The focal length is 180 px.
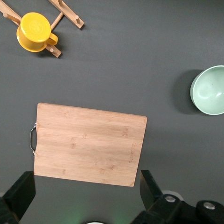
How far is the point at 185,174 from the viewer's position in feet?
2.008

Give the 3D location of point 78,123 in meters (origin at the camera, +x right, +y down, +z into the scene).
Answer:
(-0.102, 0.036, 0.540)

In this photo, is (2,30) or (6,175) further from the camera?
(6,175)

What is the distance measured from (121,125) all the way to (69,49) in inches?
10.48

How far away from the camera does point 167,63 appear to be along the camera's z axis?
535mm

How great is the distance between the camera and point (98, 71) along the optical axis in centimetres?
52.5

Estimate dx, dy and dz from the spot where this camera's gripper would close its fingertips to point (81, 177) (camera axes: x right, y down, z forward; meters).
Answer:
(-0.076, 0.148, 0.415)

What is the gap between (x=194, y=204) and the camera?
0.637m

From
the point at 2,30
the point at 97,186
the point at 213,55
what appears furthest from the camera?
the point at 97,186

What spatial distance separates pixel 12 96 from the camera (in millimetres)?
520

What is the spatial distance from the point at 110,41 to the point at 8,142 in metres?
0.439

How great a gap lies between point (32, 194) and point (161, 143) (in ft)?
1.625

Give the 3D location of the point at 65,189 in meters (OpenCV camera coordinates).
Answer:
(-0.156, 0.259, 0.592)

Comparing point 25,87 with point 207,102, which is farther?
point 207,102

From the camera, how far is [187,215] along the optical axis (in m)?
0.102

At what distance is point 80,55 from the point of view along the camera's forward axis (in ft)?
1.681

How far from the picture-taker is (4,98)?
0.519 metres

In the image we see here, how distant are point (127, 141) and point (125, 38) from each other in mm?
299

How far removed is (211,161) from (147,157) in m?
0.214

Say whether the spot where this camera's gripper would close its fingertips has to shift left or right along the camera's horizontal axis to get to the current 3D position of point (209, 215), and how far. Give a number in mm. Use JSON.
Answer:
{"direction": "right", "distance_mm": 71}

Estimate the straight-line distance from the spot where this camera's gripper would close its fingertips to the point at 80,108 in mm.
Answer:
385

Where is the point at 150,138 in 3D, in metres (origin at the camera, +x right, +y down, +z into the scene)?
(0.120, 0.085, 0.578)

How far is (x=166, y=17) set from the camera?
509 mm

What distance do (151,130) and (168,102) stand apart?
9.7cm

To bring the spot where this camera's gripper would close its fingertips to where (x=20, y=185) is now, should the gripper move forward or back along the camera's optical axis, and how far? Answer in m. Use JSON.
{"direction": "back", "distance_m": 0.041}

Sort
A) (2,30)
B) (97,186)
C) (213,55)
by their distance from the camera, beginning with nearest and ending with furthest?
(2,30)
(213,55)
(97,186)

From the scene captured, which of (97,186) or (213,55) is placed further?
(97,186)
